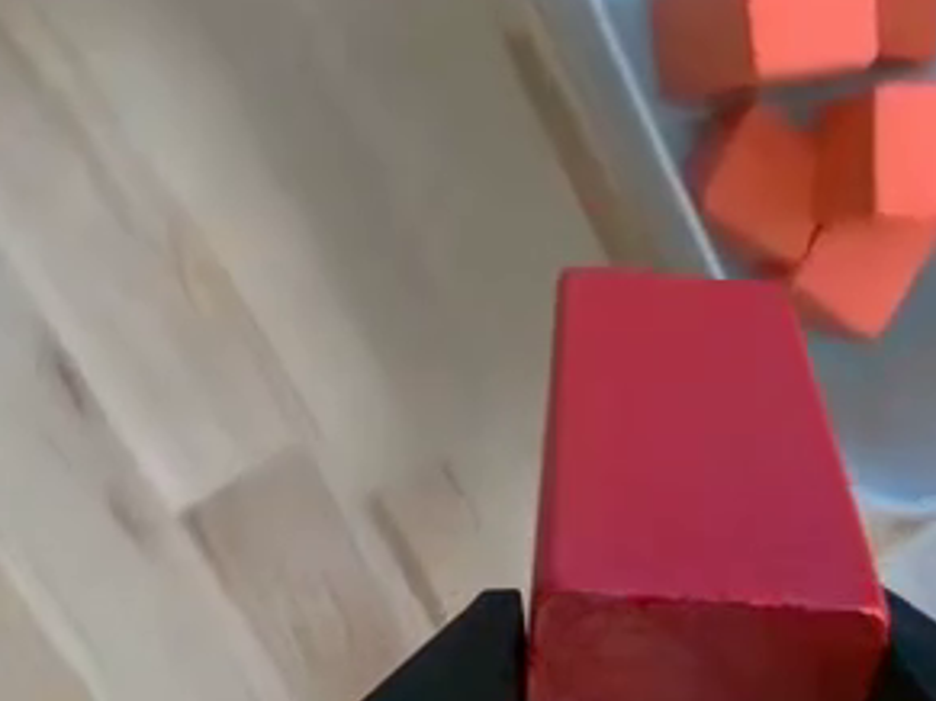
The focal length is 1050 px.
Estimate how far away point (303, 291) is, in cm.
27.3
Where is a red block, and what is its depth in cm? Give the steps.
Position in the image: (712, 602)
Edge pixels: (539, 538), (870, 562)
Apparent size = sqrt((870 - 539)**2 + (562 - 538)**2) = 332 px
Physical size ~ 2.8 cm
Depth = focal length * physical size / apparent size = 1050 * 2.8 / 332 = 8.9 cm
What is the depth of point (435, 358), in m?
0.284
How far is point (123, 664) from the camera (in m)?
0.280
